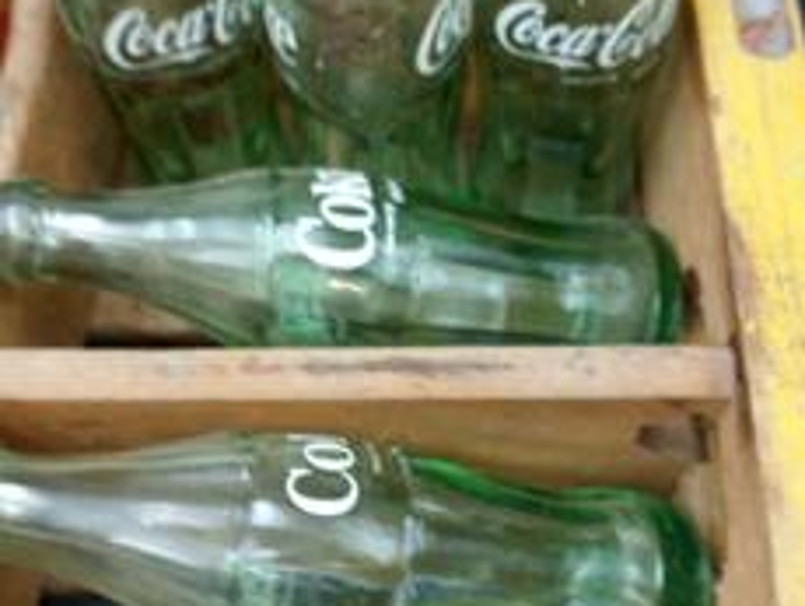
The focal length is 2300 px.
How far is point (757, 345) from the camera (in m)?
0.60
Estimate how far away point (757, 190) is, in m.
0.62
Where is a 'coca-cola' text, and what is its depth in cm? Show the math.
Pixel: (586, 40)
Edges: (498, 40), (670, 26)
Apparent size = sqrt((670 - 498)**2 + (40 - 26)**2) = 173 px
True size ~ 4.8 cm
Depth = focal length * true size / apparent size = 2300 * 4.8 / 173 = 63.8 cm
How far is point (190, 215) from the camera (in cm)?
63.1
